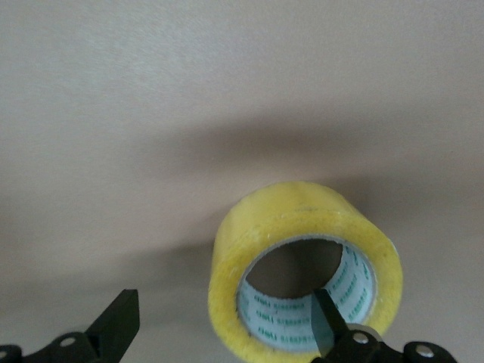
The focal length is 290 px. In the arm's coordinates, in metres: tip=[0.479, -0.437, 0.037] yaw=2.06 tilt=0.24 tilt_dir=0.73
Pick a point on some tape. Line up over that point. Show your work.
Tape: pixel (262, 325)
Going straight down, the gripper lands at: (225, 295)
Error right in the image ≈ 0.022 m
Error up in the image ≈ -0.030 m
Image right, in the arm's axes = (cos(yaw), sin(yaw)) = (cos(2.06), sin(2.06)) = (-0.470, 0.883)
Image up, in the arm's axes = (-sin(yaw), cos(yaw)) = (-0.883, -0.470)
Move = error right × image right + error up × image up = 0.022 × (-0.470, 0.883) + (-0.030) × (-0.883, -0.470) = (0.016, 0.034) m
Target = tip + move = (0.479, -0.437) + (0.016, 0.034) = (0.495, -0.403) m
Length of the move = √(0.016² + 0.034²) = 0.038 m
Lined up before moving (within 0.02 m)? 0.038 ≥ 0.02, so no
